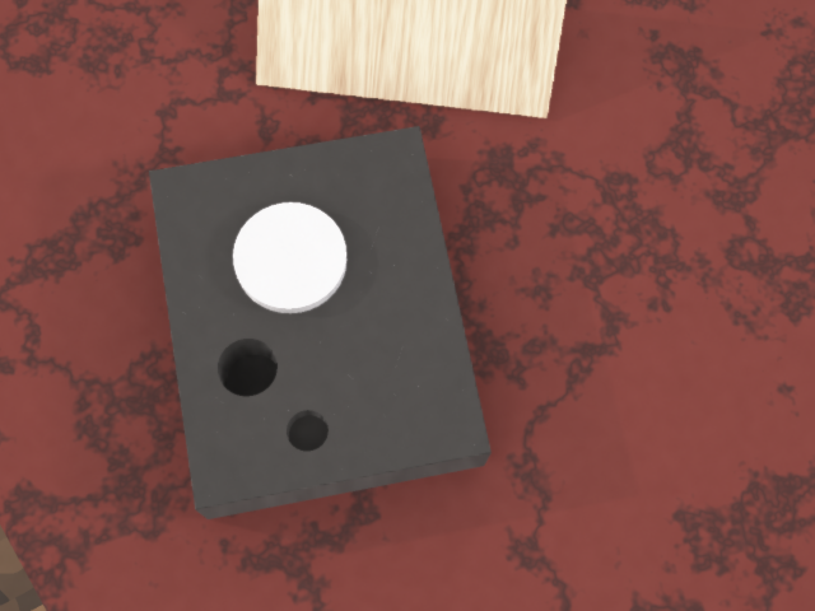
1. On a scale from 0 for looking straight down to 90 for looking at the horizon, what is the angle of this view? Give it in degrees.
About 17 degrees
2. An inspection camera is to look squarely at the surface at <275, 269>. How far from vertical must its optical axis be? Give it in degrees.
About 0 degrees
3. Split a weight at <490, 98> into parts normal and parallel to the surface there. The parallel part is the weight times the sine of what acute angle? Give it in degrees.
About 46 degrees
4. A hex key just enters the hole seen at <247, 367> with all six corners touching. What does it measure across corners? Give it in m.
About 0.03 m
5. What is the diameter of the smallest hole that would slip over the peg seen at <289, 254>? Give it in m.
About 0.05 m
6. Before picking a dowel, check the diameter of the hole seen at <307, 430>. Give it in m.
About 0.02 m
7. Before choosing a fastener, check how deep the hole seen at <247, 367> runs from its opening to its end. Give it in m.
About 0.03 m
